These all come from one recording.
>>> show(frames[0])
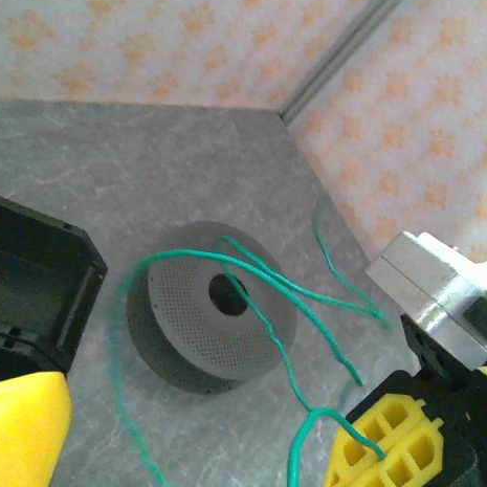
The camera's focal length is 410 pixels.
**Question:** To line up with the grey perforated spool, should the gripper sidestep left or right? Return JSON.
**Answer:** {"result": "left"}

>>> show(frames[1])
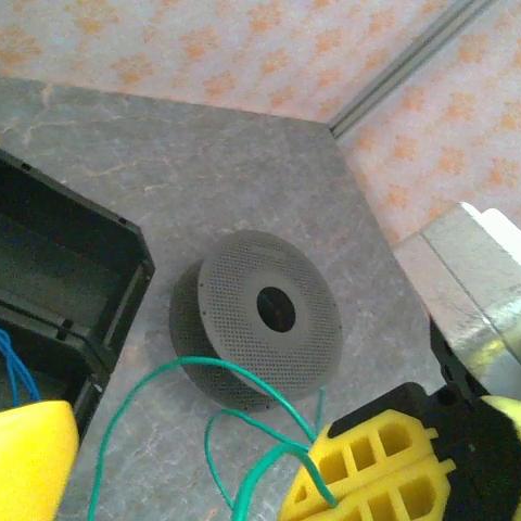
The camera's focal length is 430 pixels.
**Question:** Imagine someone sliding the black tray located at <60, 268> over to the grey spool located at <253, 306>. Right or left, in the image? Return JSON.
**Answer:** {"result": "right"}

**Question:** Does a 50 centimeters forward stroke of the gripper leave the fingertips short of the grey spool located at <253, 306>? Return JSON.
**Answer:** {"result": false}

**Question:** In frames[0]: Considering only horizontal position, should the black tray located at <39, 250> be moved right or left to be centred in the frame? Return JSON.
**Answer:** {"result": "right"}

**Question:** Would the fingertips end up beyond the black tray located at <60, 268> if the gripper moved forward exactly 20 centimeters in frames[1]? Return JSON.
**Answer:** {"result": false}

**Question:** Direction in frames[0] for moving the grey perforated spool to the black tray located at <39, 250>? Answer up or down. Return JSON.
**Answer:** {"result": "up"}

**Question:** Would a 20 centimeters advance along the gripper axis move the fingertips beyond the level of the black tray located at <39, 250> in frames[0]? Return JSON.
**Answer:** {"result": false}

